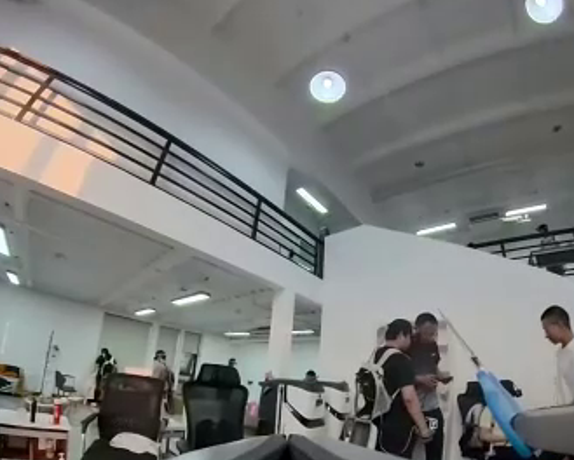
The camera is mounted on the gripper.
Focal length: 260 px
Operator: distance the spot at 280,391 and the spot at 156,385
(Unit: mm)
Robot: Approximately 1289 millimeters
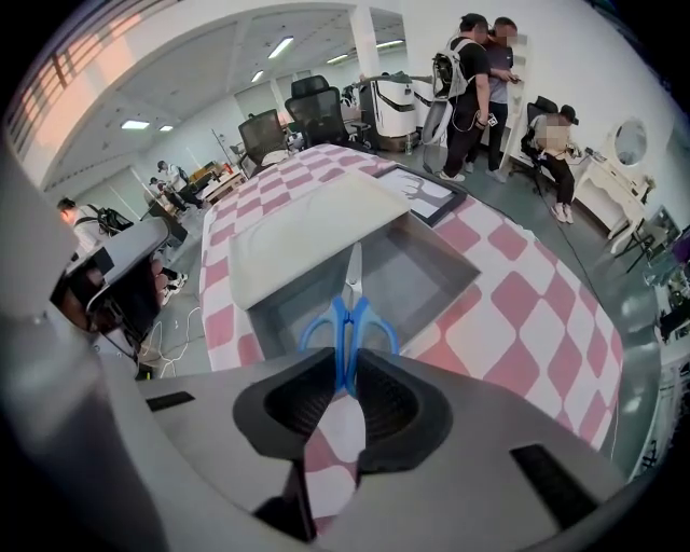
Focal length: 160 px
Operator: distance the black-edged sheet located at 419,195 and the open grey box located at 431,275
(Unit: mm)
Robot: Approximately 189 millimeters
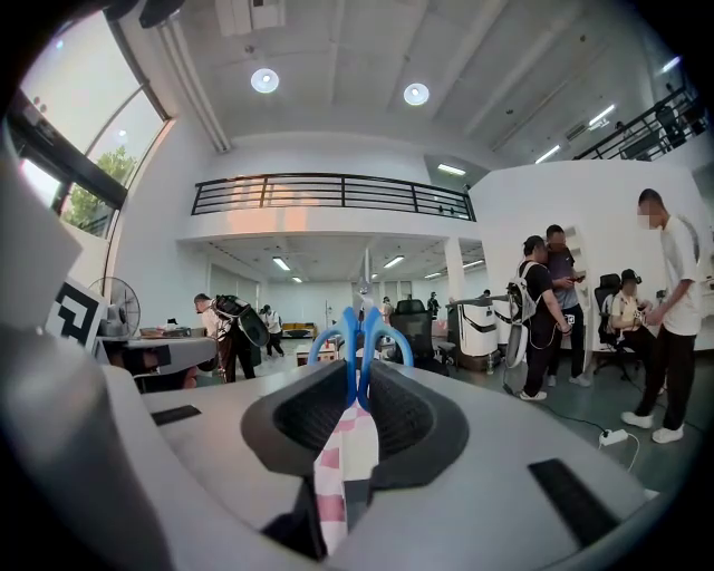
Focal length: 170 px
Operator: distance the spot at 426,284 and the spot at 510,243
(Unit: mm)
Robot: Approximately 4097 millimeters
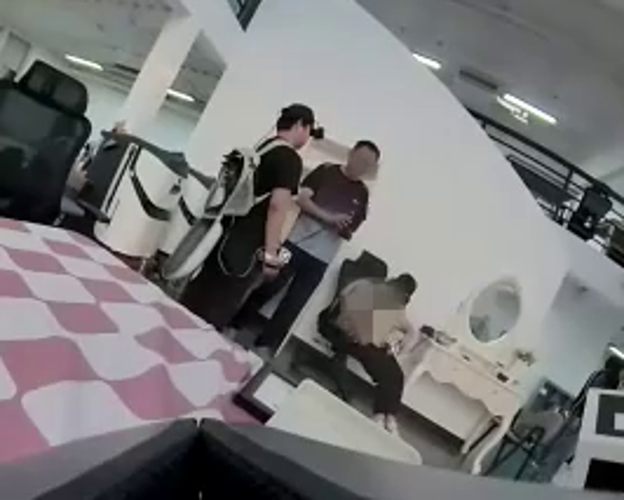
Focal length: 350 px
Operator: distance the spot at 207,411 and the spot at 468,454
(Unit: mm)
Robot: Approximately 3558 millimeters
